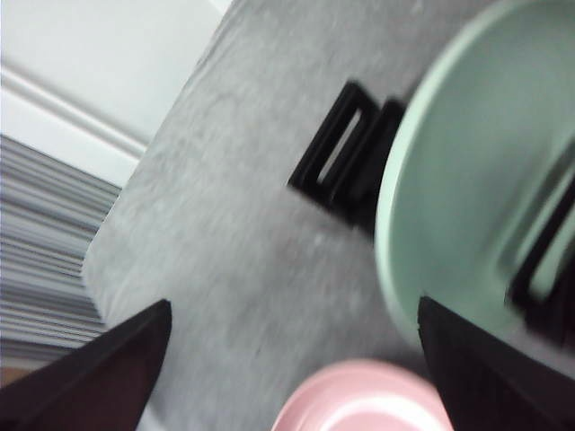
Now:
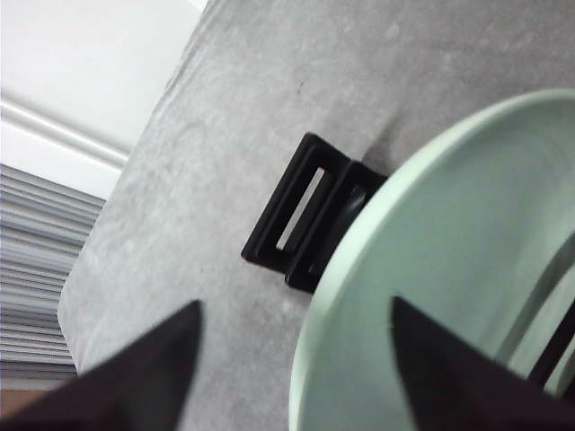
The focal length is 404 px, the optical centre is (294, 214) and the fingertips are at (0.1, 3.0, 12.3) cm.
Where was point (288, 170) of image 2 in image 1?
[332, 111]
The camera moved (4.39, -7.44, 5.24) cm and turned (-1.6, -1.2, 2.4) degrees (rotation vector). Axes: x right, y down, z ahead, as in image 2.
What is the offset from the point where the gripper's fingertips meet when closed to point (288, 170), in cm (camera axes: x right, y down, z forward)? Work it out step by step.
Same point in image 1: (332, 111)
Lens distortion: small
Corrected for the turn = (332, 111) rotated by (1.6, 1.2, -2.4) degrees = (336, 97)
Parallax in y = 97 - 170 = -73 px
Pixels from centre = 97 - 214 = -117 px
Depth = (focal length * move down - pixels from centre * move ahead) / parallax = (404 * (-7.44) - (-117) * 5.24) / (-73) = (-3005.76 - (-613.08)) / (-73) = -2392.68 / (-73) = 32.8 cm
Right of the camera = (x - centre x) * depth / focal length = (288 - 294) * 32.8 / 404 = -0.5 cm
Down from the camera = (y - centre y) * depth / focal length = (170 - 214) * 32.8 / 404 = -3.6 cm
Offset = (right, down, depth) - fingertips = (-0.5, -3.6, 32.8) - (0.1, 3.0, 12.3) = (-0.6, -6.6, 20.5) cm
Between the fingers? no
